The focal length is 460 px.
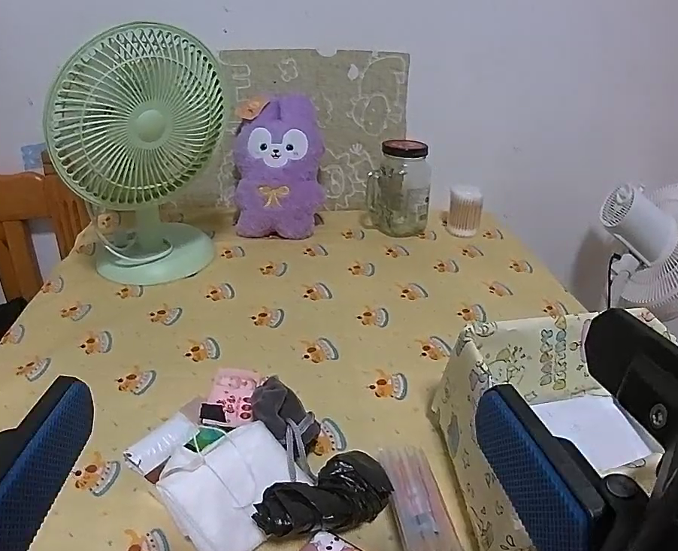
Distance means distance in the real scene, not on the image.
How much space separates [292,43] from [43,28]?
1.412ft

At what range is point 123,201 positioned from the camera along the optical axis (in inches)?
19.20

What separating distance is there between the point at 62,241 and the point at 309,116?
49.6 centimetres

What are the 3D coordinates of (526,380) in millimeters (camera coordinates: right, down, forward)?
(157, 88, 356)

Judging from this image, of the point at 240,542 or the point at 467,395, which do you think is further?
the point at 467,395

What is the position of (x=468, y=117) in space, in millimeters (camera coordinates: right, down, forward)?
(240, -279, 780)

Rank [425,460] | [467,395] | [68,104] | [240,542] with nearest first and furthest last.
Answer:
1. [240,542]
2. [467,395]
3. [425,460]
4. [68,104]

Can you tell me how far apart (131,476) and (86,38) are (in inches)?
26.54

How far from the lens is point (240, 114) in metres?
0.700

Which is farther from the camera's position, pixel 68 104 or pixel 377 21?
pixel 377 21

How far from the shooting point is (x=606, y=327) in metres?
0.106

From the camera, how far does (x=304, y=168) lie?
682 millimetres

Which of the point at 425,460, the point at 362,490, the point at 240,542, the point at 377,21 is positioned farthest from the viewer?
the point at 377,21

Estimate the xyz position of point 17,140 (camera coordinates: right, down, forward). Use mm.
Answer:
(-569, -238, 656)

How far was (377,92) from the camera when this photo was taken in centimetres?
73.9

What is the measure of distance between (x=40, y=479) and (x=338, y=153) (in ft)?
2.457

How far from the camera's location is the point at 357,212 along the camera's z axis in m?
0.818

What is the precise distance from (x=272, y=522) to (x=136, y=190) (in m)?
0.394

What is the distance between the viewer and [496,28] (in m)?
0.709

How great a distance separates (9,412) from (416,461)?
357 mm

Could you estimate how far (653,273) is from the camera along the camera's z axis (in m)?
0.756

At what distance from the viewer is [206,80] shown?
476 mm
